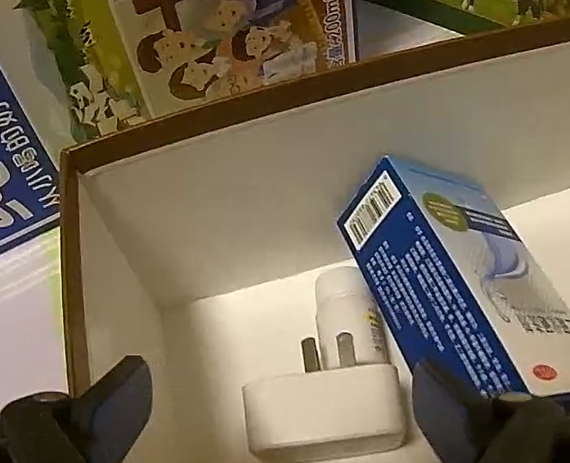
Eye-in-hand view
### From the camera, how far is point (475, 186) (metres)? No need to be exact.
approximately 0.27 metres

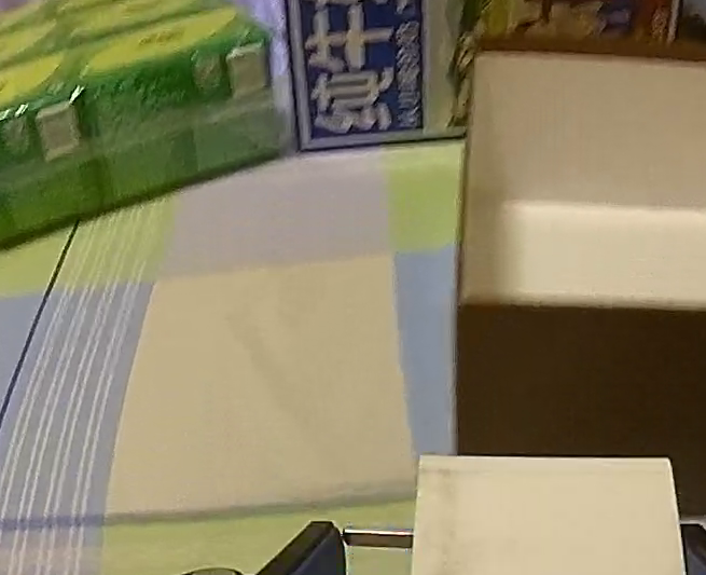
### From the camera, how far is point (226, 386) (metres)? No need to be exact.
approximately 0.41 metres

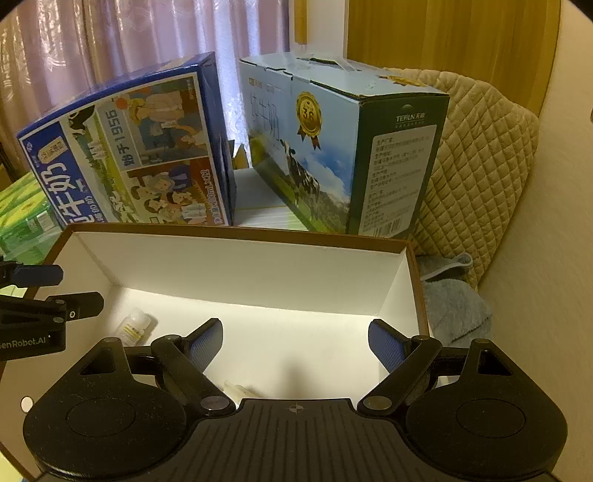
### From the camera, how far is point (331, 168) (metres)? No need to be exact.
approximately 0.25 metres

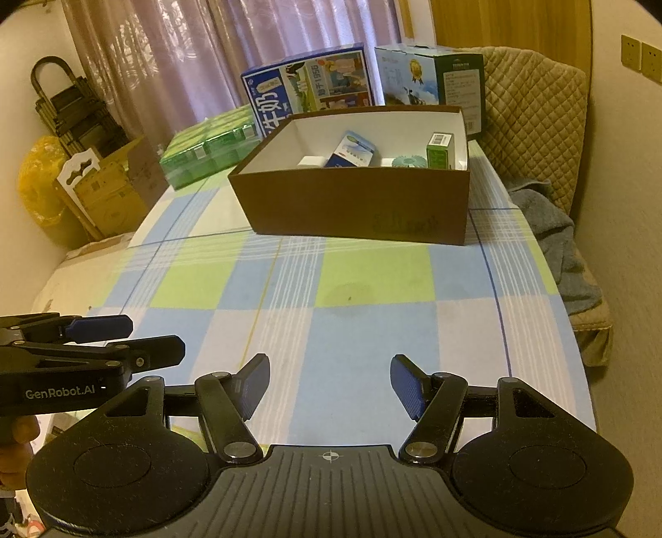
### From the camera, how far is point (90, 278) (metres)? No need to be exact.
approximately 1.11 metres

